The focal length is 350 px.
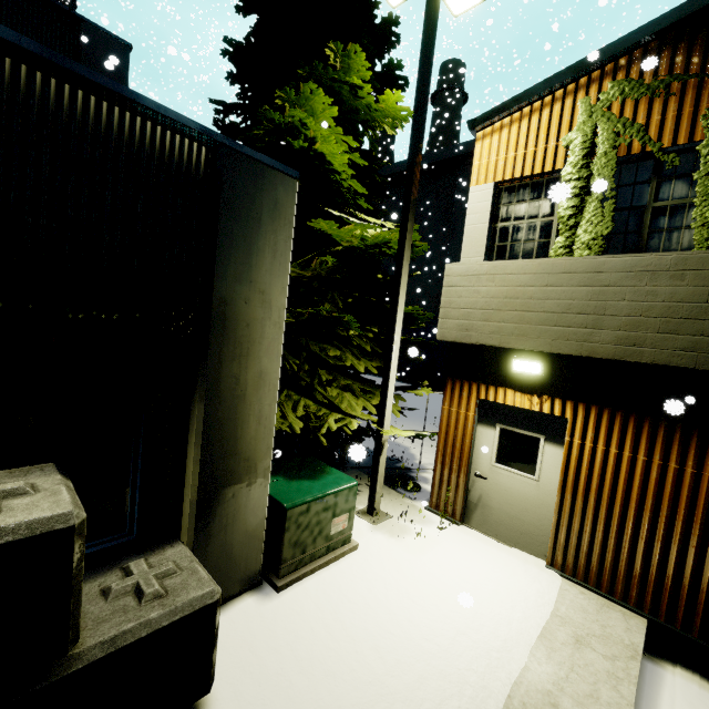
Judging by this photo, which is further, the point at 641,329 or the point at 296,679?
the point at 641,329

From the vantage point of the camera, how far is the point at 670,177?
4.97m

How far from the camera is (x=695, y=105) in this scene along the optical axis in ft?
15.5

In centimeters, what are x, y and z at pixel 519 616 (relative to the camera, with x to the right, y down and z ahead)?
(209, 333, 450)

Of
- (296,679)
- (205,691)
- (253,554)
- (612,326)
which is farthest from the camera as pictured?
(612,326)

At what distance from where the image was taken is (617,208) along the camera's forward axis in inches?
212

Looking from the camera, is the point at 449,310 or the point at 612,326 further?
the point at 449,310

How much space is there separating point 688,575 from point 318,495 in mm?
4991

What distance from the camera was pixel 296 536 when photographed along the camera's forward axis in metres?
4.68

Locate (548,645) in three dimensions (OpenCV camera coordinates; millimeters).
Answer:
(2352, 3518, 4289)

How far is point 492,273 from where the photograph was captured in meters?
6.34

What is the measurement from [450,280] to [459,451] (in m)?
3.32

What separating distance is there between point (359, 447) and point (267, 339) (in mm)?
2272

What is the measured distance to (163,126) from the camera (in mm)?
3281

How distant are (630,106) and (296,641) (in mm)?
8292

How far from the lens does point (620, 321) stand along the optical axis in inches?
199

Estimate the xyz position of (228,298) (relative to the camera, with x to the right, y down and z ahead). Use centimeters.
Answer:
(-133, -59, 376)

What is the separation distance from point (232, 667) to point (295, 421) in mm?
3173

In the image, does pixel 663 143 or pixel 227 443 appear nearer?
pixel 227 443

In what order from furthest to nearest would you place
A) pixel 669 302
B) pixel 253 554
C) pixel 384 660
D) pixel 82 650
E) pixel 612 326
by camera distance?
pixel 612 326 > pixel 669 302 > pixel 253 554 > pixel 384 660 > pixel 82 650

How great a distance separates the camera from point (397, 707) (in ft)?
10.5

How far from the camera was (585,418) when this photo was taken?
549cm

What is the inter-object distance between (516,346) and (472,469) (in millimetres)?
2536
